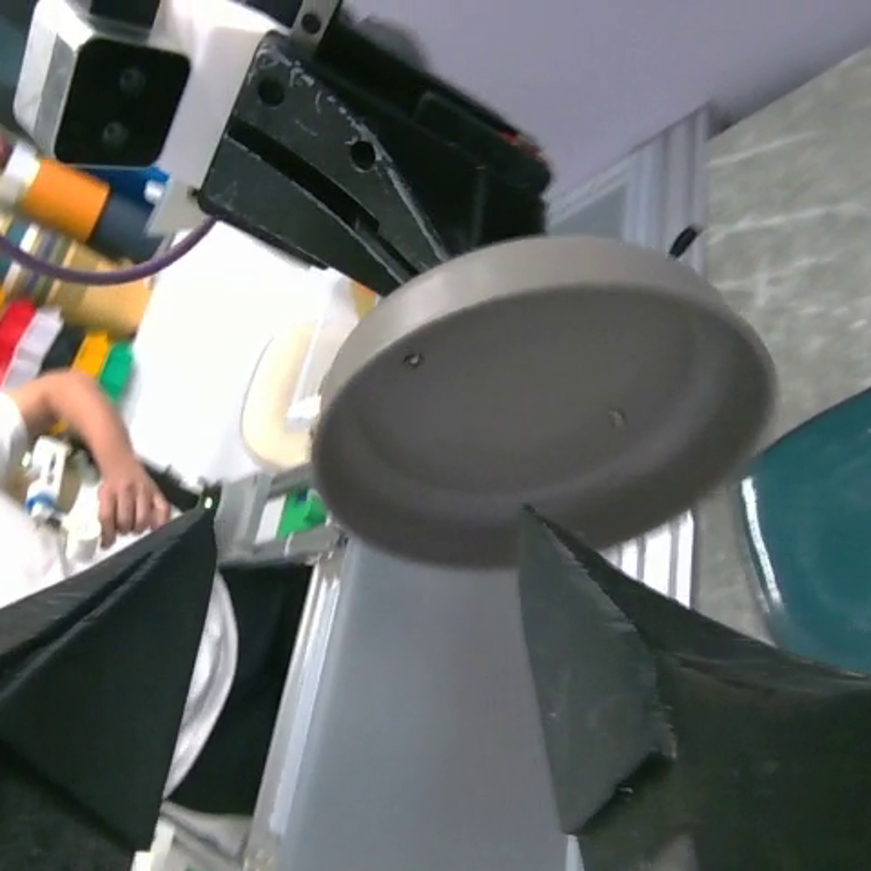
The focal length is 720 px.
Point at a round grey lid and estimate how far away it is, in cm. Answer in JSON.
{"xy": [567, 376], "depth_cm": 18.6}
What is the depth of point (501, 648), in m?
0.643
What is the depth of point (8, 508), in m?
1.049
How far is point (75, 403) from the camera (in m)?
1.092
